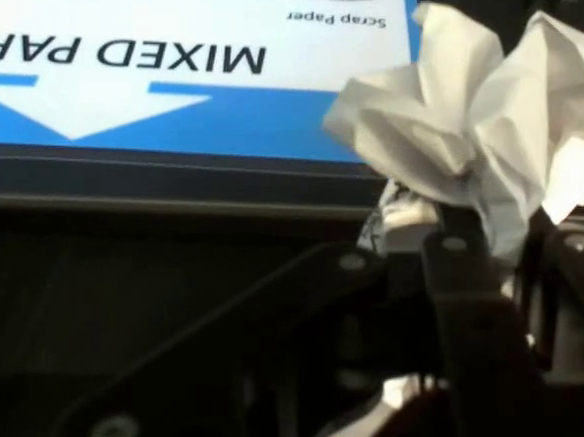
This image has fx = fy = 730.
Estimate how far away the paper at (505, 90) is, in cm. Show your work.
Actual span ≈ 4.6 cm
Edge pixels: (424, 196), (559, 21)
Apparent span = sqrt((559 - 424)^2 + (196 - 21)^2) = 221 px
Distance = focal length * actual span / apparent span = 730 * 4.6 / 221 = 15.2 cm
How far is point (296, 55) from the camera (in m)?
0.322
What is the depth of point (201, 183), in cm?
27.0
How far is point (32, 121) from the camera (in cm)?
28.3
